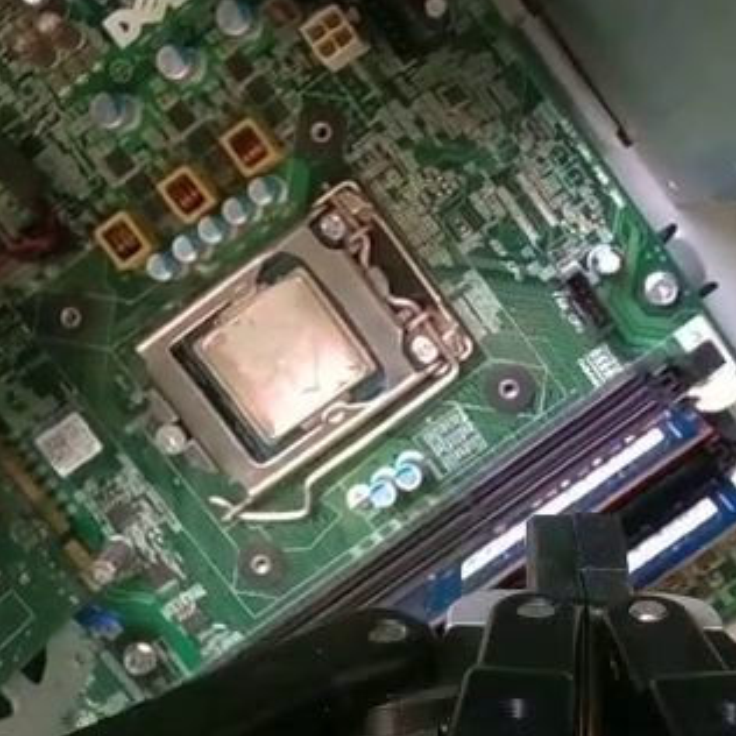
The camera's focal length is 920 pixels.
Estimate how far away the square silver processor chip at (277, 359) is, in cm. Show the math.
Actual span ~ 3.3 cm
Edges: (226, 398), (336, 315)
Span in the image = sqrt((336 - 226)**2 + (398 - 315)**2) = 138 px
Distance = focal length * actual span / span in the image = 920 * 3.3 / 138 = 22.0 cm
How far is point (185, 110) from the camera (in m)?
0.214
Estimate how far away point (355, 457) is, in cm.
22.4
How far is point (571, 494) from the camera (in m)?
0.202
